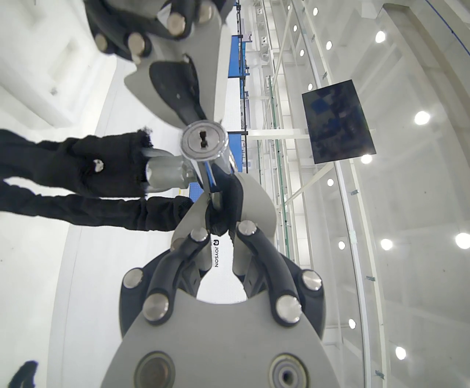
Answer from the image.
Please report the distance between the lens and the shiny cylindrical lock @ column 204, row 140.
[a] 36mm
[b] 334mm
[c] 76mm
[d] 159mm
[c]
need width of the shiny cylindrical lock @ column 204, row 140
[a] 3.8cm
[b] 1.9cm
[b]
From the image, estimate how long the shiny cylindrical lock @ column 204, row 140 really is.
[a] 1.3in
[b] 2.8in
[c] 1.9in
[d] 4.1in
[a]
